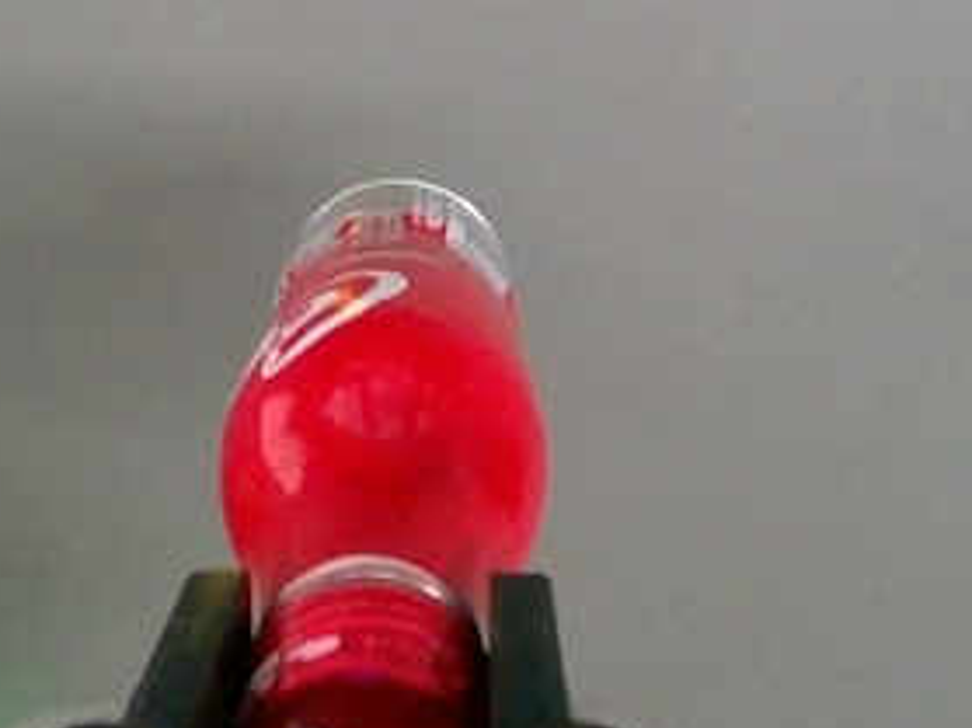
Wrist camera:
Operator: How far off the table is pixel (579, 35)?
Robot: 0.0 cm
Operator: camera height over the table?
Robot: 59.5 cm
